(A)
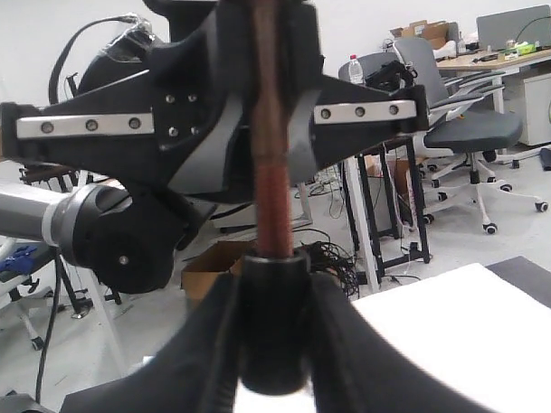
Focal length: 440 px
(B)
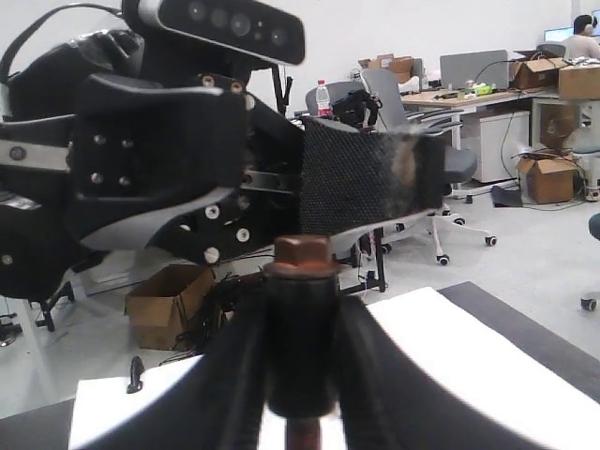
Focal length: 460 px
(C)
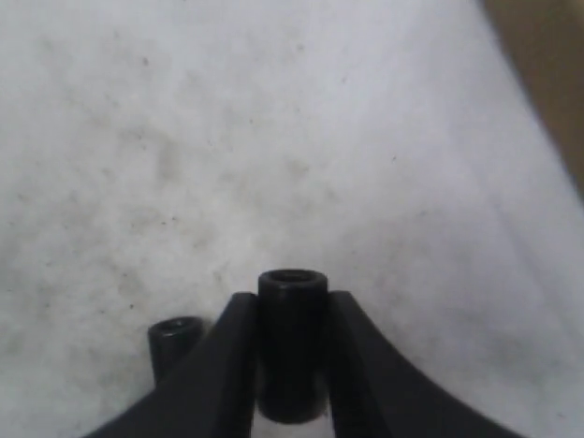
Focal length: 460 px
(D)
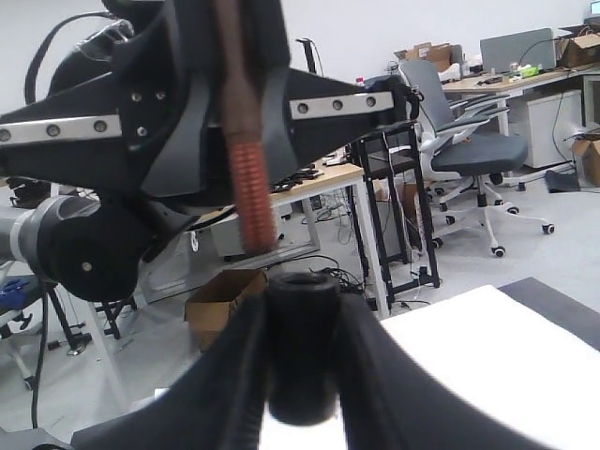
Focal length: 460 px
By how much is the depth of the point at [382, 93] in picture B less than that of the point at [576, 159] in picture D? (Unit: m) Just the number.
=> 0.69
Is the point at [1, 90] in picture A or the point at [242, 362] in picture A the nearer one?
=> point at [242, 362] in picture A
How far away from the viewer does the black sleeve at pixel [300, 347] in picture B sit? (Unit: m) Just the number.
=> 0.11
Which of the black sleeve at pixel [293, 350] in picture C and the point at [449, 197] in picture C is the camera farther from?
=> point at [449, 197] in picture C
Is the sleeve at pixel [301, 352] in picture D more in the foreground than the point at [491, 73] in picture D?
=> yes
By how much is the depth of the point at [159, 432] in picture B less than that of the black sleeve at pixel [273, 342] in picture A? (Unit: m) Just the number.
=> 0.04
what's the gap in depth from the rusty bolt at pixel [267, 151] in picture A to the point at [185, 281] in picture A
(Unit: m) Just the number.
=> 2.06
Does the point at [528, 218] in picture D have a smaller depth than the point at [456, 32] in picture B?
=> yes
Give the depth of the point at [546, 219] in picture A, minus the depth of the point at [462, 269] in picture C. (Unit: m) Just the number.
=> 2.20
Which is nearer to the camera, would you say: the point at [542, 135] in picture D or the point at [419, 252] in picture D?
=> point at [419, 252] in picture D
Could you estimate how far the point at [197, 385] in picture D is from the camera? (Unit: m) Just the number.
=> 0.08
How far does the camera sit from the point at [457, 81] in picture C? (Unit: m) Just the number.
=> 0.16
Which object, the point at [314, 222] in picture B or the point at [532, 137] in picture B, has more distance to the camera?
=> point at [532, 137] in picture B
